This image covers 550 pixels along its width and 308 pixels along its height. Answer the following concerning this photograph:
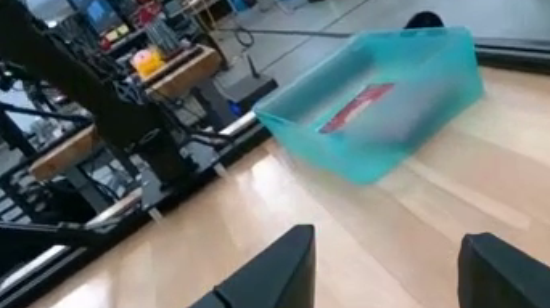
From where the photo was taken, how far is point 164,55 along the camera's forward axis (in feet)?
8.093

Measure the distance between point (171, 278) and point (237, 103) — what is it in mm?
2125

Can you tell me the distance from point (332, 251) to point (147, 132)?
14.60 inches

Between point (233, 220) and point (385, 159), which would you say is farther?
point (233, 220)

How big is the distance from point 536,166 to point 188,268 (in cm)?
36.0

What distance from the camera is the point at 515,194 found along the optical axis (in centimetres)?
35.6

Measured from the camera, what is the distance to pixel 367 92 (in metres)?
0.657

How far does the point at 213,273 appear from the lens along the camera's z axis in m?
0.520

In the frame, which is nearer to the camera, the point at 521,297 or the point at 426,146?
the point at 521,297

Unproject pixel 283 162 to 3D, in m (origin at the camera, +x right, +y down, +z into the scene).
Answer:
(0.013, 0.011, 0.662)

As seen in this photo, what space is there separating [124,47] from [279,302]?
10.320 feet

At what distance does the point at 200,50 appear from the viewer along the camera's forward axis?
82.93 inches

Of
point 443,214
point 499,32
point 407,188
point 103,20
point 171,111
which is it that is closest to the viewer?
point 443,214

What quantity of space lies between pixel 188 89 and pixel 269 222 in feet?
4.975

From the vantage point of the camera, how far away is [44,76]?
595 mm

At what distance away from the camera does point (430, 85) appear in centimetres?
48.5

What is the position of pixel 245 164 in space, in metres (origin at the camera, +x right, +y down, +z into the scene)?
(-0.039, 0.014, 0.733)

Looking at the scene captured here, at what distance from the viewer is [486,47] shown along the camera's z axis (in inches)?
22.10

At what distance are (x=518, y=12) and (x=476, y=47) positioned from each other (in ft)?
8.905

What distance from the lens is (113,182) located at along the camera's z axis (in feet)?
6.907

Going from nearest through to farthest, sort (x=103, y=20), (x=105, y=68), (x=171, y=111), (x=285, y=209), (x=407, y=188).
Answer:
1. (x=407, y=188)
2. (x=285, y=209)
3. (x=105, y=68)
4. (x=171, y=111)
5. (x=103, y=20)

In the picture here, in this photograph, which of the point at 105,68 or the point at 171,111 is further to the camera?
the point at 171,111

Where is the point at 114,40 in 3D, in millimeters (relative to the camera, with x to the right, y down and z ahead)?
(-955, -688, 3323)
